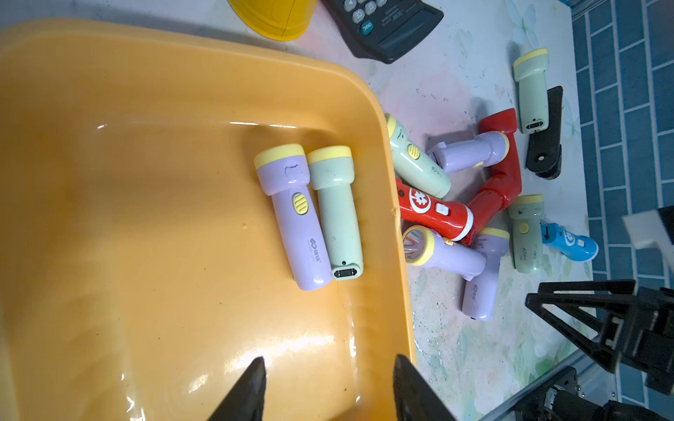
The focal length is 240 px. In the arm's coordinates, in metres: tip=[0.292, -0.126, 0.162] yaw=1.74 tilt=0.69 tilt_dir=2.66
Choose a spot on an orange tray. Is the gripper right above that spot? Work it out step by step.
Orange tray: at (151, 291)
Spot straight below the gripper: (262, 290)
Error right in the image ≈ -0.087 m
Error up in the image ≈ 0.007 m
Image right, in the arm's axes = (cos(yaw), sin(yaw)) = (cos(1.74), sin(1.74)) = (-0.168, 0.986)
Image up, in the arm's axes = (-sin(yaw), cos(yaw)) = (-0.986, -0.168)
Move = error right · image right + error up · image up = -0.087 · (-0.168, 0.986) + 0.007 · (-0.986, -0.168) = (0.008, -0.087) m
Goal = tip + move = (0.292, -0.126) + (0.008, -0.087) = (0.300, -0.213) m
Distance to move = √(0.008² + (-0.087)²) = 0.087 m
Lined up (within 0.02 m)? 0.087 ≥ 0.02, so no
